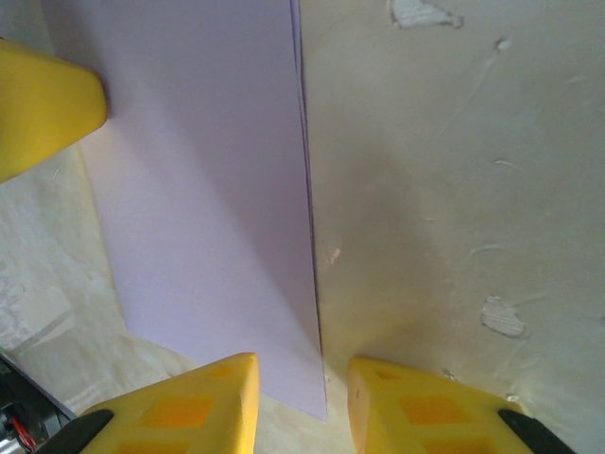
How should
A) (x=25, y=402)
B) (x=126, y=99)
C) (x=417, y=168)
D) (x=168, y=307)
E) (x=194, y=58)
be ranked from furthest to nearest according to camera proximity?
(x=25, y=402)
(x=168, y=307)
(x=126, y=99)
(x=194, y=58)
(x=417, y=168)

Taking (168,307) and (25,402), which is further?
(25,402)

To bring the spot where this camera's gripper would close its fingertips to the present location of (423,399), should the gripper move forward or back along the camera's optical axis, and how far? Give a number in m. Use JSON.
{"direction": "back", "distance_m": 0.023}

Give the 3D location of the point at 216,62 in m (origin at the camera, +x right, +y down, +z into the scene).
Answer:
(-0.020, -0.039, 0.086)

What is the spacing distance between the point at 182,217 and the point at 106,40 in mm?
56

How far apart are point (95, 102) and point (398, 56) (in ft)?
0.30

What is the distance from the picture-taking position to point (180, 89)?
0.314 feet

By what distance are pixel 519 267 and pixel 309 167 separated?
0.145ft

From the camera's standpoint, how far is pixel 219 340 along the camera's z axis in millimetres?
121

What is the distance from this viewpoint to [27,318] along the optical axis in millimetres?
242

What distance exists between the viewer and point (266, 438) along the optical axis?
12.3cm

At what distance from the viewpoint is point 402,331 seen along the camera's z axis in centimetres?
8.0

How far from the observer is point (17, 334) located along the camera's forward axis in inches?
10.66

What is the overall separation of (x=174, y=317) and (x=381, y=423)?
0.09m

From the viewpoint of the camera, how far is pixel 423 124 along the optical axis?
6.4 cm

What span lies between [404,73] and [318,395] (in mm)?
82

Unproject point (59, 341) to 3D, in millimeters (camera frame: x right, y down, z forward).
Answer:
(-145, 66, 219)

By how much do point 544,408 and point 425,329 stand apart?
0.02 meters

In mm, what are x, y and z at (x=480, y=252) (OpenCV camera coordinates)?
(31, 4, 65)

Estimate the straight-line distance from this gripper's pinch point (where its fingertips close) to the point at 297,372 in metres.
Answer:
0.01

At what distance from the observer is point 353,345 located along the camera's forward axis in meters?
0.09

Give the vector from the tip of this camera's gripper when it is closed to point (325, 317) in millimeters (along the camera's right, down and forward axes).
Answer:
(5, -14, -3)

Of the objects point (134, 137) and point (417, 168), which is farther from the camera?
point (134, 137)

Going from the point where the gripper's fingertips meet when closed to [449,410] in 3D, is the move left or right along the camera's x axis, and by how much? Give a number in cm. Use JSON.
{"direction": "right", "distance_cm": 2.7}

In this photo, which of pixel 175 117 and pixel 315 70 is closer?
pixel 315 70

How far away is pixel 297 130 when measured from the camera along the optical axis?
7.9cm

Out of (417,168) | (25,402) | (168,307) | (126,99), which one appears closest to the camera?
(417,168)
